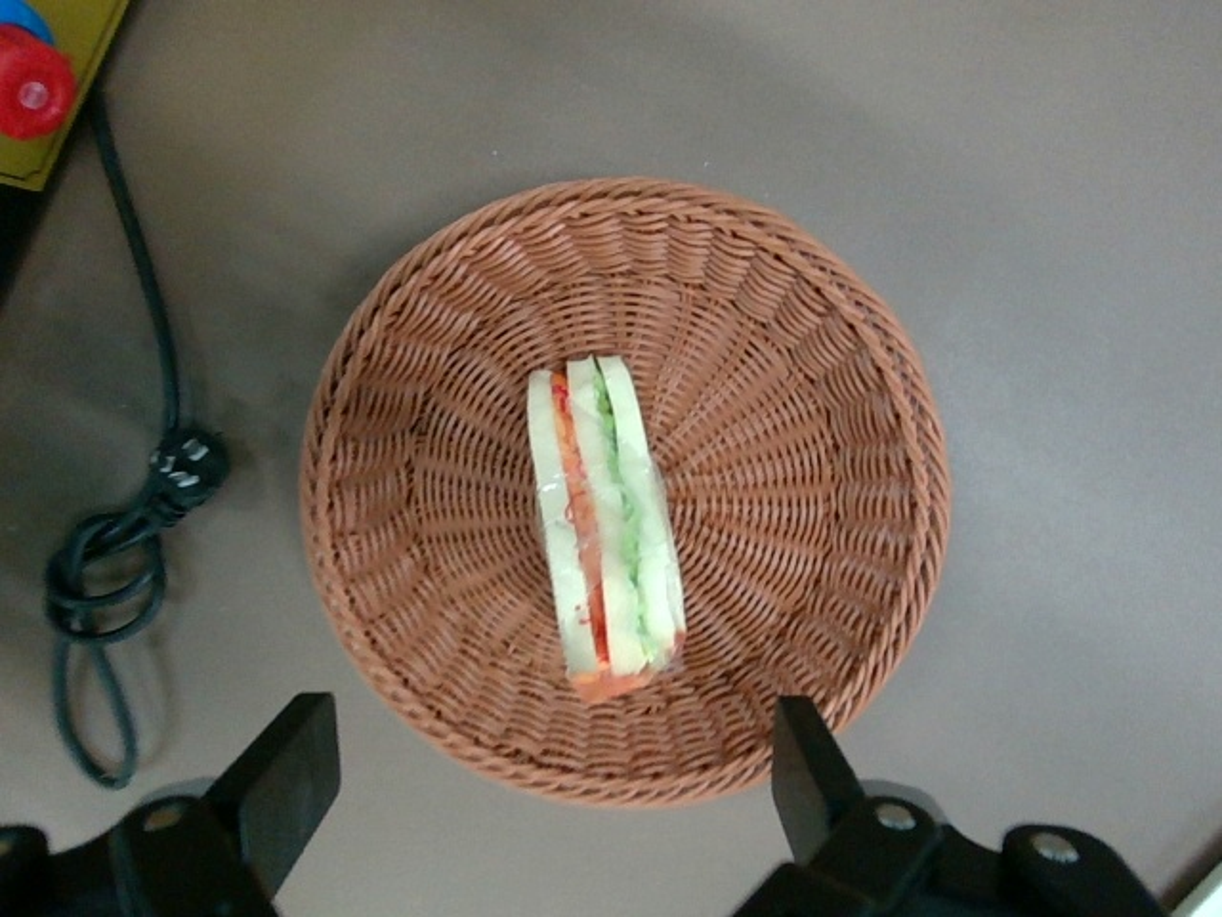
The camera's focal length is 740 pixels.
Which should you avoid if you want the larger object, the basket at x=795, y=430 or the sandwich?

The sandwich

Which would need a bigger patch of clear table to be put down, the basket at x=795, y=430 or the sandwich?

The basket

